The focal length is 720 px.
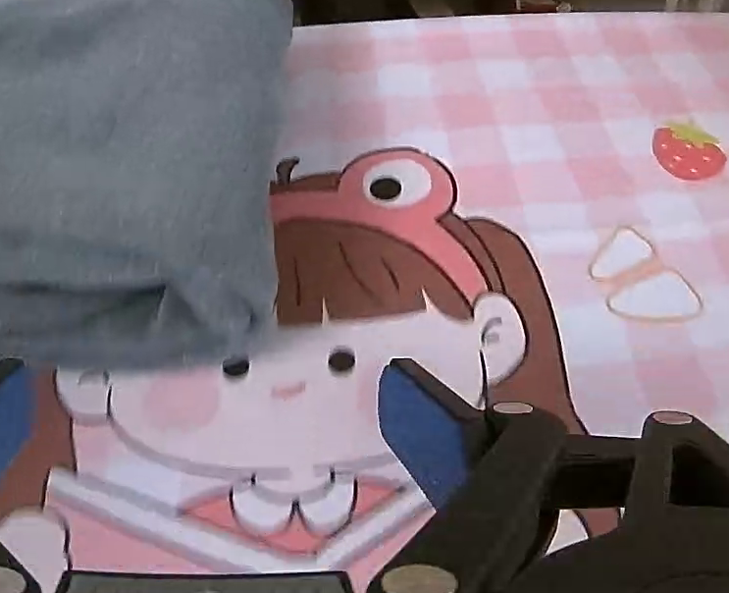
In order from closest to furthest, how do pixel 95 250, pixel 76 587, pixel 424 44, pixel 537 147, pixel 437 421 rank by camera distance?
pixel 76 587 → pixel 437 421 → pixel 95 250 → pixel 537 147 → pixel 424 44

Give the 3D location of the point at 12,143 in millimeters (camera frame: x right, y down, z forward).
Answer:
(-126, -54, 239)

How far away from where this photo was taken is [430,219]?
0.295m

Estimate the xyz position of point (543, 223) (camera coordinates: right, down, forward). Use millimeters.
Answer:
(73, -28, 291)

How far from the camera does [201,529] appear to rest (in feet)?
0.710

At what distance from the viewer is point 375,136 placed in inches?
12.88

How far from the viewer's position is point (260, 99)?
0.254 meters

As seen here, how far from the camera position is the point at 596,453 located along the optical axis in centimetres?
9.1

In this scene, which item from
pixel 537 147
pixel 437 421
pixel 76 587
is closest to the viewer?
pixel 76 587

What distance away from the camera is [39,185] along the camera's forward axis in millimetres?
219

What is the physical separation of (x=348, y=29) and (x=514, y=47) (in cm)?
9.2

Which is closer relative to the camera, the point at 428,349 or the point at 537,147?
the point at 428,349

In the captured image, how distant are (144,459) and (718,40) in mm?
368

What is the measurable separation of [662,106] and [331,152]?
0.550 ft

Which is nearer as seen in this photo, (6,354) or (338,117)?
(6,354)

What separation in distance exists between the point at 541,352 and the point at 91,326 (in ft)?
0.513

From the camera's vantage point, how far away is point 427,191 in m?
0.304

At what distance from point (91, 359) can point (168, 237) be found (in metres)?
0.067

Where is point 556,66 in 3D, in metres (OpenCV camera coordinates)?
(0.103, -0.114, 0.358)

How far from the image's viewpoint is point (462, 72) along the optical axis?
1.170 ft

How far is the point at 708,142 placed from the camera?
31.9 cm

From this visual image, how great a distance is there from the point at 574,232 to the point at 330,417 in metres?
0.124

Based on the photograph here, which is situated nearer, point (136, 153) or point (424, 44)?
point (136, 153)
